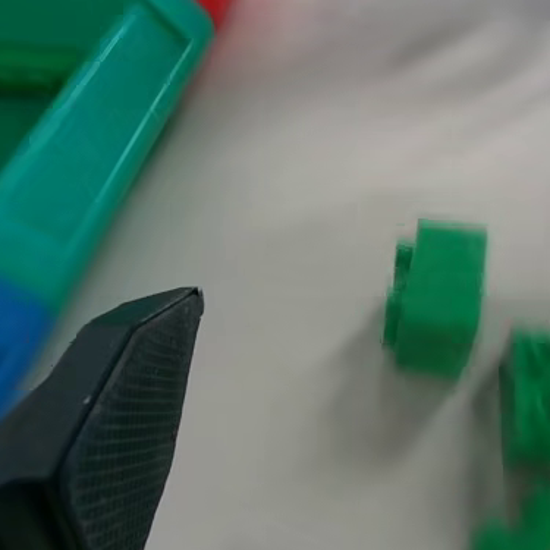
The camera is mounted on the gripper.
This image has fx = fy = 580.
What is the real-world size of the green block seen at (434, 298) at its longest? 1.6 inches
